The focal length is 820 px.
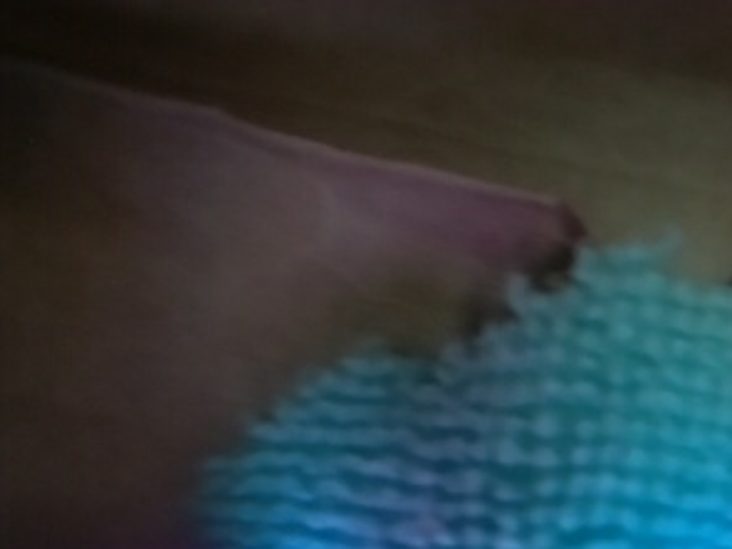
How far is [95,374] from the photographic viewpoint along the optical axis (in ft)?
0.242

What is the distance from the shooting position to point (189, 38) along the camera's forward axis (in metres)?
0.073

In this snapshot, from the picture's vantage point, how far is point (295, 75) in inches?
2.86

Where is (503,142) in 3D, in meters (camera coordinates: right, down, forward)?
(0.012, -0.011, 0.071)

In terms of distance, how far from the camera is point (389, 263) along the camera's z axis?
0.237ft

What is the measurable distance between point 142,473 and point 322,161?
0.031 meters

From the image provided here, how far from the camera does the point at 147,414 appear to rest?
0.073 m

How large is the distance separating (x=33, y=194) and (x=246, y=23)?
2.4 cm

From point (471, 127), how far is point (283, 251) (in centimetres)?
2.0

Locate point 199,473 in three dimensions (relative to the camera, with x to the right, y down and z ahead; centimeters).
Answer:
(-1.5, 1.7, 7.2)

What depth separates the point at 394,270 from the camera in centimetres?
7.2

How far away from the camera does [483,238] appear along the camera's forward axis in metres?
0.071

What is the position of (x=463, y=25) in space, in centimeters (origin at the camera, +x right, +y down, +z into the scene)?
(0.8, -2.0, 6.9)

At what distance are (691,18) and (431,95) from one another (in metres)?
0.022

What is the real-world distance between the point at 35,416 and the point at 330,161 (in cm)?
3.4

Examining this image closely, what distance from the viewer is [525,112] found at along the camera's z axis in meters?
0.070

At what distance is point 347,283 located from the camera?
0.073 m
